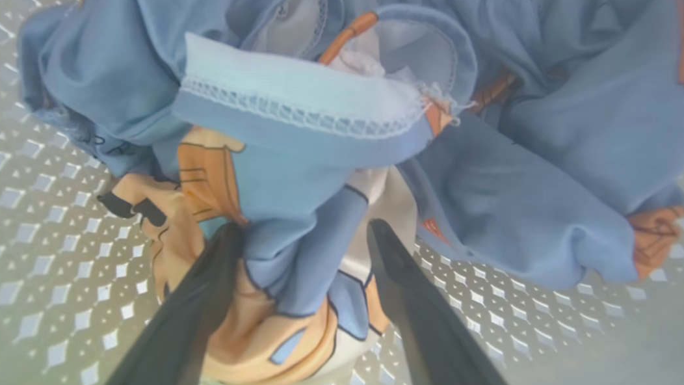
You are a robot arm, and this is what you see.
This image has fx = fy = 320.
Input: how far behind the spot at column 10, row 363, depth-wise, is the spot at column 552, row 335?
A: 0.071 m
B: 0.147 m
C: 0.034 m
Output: A
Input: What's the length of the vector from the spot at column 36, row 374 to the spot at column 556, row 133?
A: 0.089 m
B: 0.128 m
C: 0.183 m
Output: C
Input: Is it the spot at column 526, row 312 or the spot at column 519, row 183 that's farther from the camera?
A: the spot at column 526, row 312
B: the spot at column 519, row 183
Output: A
